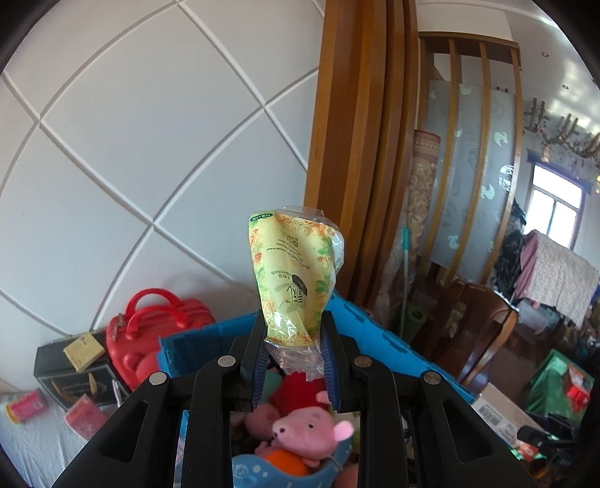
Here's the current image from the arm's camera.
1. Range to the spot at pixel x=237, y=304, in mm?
755
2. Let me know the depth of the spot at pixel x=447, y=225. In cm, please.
118.3
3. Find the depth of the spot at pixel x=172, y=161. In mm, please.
452
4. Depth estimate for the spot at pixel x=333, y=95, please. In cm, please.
52.0
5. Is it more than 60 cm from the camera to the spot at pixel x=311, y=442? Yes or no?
no
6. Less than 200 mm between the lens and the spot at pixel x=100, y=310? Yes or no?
no
